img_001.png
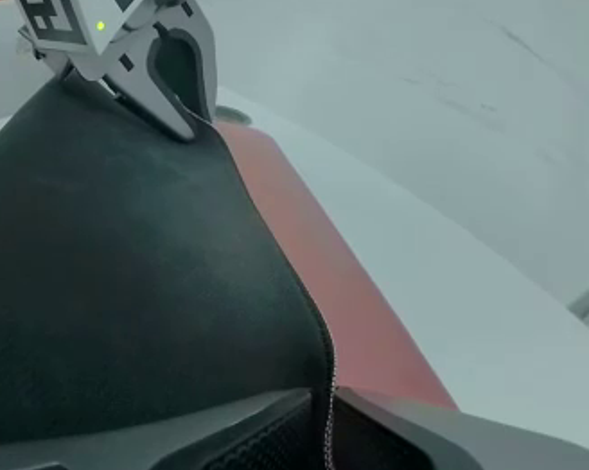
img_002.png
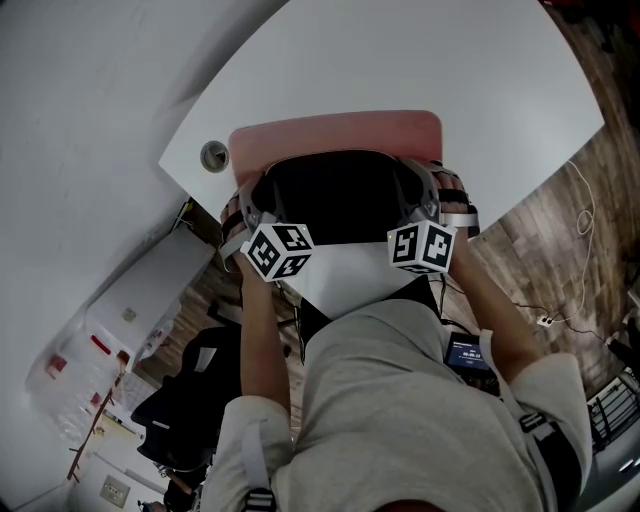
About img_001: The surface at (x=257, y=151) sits 12.1in from the camera.
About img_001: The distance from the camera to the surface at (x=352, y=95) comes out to 18.6in.
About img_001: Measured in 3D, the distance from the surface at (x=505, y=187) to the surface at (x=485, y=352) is 15.0in.
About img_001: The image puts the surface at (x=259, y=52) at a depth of 19.7in.
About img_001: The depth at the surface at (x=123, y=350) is 4.4in.
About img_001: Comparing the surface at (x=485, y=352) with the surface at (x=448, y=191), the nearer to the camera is the surface at (x=485, y=352).
